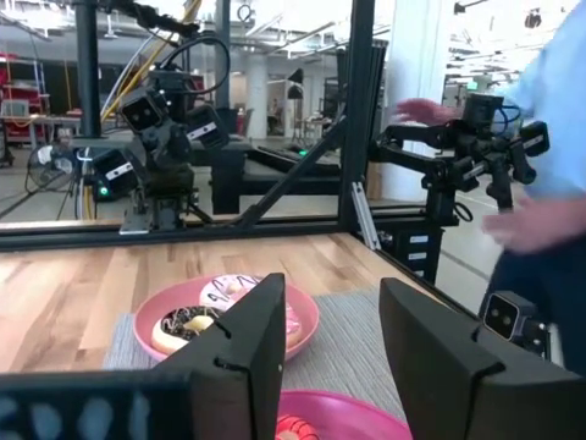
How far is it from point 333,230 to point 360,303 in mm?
300

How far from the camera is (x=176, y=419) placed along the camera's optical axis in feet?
0.119

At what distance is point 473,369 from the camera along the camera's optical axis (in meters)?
0.062

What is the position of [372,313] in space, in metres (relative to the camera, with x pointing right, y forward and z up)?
(0.101, 0.497, -0.118)

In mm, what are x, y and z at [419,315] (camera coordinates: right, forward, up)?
(27, 82, -20)

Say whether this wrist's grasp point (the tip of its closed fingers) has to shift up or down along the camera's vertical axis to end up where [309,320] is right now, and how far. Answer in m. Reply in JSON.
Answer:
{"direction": "down", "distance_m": 0.087}

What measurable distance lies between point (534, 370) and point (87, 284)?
577 millimetres

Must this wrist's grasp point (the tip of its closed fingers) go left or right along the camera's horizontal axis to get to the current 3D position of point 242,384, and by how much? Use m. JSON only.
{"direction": "left", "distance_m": 0.020}

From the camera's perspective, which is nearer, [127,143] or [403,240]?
[127,143]

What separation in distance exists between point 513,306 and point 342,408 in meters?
0.241

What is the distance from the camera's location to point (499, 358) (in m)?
0.063

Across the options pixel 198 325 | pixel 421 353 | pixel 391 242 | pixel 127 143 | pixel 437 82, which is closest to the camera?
pixel 421 353

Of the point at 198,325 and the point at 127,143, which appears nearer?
the point at 198,325

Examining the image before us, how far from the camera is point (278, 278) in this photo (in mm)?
102

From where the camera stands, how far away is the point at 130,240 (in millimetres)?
681

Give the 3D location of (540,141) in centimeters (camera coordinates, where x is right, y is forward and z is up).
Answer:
(35.9, 56.2, 11.4)

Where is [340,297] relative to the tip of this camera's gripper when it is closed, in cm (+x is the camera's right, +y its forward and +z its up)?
(5.0, 41.8, -8.4)

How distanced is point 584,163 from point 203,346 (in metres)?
0.695

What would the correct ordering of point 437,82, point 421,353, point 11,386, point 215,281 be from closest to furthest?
point 11,386
point 421,353
point 215,281
point 437,82

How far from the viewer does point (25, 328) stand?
17.43 inches

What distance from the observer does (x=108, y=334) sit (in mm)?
438

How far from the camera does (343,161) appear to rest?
2.671 feet

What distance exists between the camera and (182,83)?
56.1cm

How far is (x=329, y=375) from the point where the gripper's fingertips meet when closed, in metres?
0.298

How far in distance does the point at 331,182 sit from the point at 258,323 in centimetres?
82.6

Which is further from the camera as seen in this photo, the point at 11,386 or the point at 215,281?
the point at 215,281
